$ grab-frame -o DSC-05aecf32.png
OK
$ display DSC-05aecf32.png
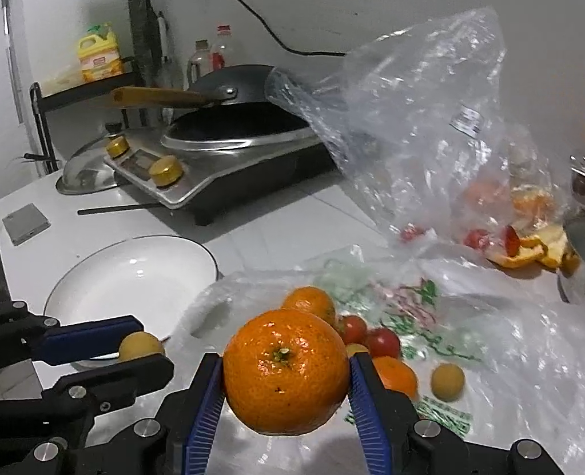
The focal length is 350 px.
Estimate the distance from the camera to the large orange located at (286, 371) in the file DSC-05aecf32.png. 9.7 cm
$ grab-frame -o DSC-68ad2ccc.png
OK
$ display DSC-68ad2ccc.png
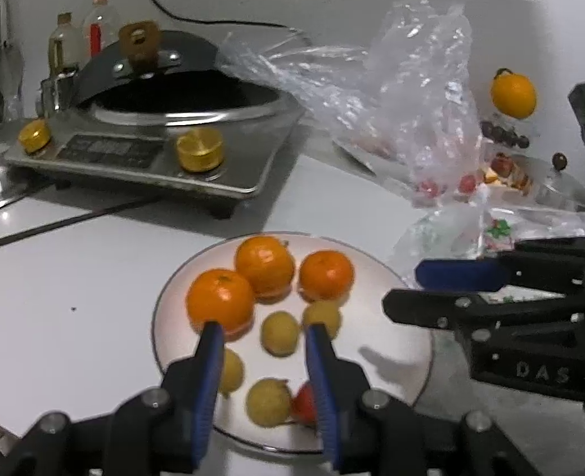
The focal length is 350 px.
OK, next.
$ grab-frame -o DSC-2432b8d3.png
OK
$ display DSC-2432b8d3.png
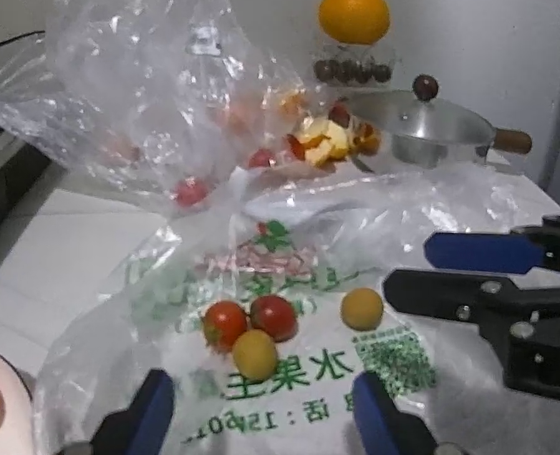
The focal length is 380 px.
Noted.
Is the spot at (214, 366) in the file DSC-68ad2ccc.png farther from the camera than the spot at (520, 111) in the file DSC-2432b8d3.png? no
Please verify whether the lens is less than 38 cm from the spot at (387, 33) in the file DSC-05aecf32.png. no
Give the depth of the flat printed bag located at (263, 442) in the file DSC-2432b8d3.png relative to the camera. 16.7 cm
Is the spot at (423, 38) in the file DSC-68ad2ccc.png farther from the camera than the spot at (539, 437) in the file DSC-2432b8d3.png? yes
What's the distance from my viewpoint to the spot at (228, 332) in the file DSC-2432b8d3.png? 20.3 cm
